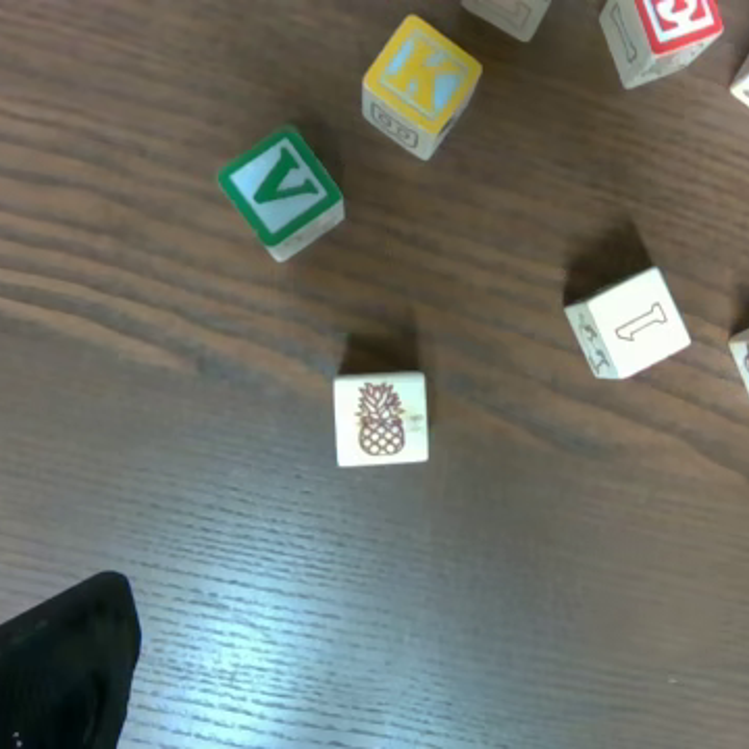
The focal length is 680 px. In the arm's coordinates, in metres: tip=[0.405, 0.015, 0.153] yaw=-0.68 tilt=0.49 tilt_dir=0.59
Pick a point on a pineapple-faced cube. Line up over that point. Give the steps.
Pineapple-faced cube: at (383, 419)
Going straight down, the gripper lands at: (383, 470)
Error right in the image: about -0.002 m
Error up in the image: about 0.022 m
Image right, in the arm's axes = (cos(yaw), sin(yaw)) = (cos(-0.68), sin(-0.68)) = (0.778, -0.629)
Image up, in the arm's axes = (-sin(yaw), cos(yaw)) = (0.629, 0.778)
Move = error right * image right + error up * image up = -0.002 * (0.778, -0.629) + 0.022 * (0.629, 0.778) = (0.012, 0.018) m
Goal = tip + move = (0.405, 0.015) + (0.012, 0.018) = (0.417, 0.033) m
Length of the move = sqrt(0.012^2 + 0.018^2) = 0.022 m
Lined up already (within 0.02 m)? 0.022 >= 0.02, so no
